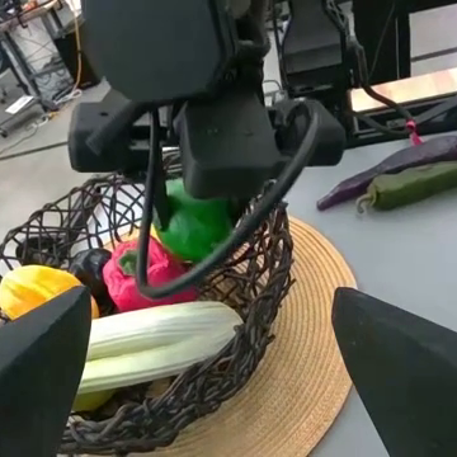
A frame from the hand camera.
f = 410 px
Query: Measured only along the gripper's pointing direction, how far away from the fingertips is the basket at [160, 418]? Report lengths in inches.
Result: Approx. 3.8 in.
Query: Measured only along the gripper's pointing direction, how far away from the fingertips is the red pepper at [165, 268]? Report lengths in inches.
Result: Approx. 8.8 in.
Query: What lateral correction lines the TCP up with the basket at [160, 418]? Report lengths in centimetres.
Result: Left by 2.0 cm.
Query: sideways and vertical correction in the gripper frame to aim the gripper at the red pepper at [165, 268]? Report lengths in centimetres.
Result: Left by 2.0 cm; down by 9.3 cm.
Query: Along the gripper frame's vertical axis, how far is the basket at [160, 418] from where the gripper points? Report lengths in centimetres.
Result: Down by 13.2 cm.
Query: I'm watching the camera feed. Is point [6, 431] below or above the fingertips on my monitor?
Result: Below.
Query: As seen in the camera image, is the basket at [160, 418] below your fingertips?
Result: Yes.
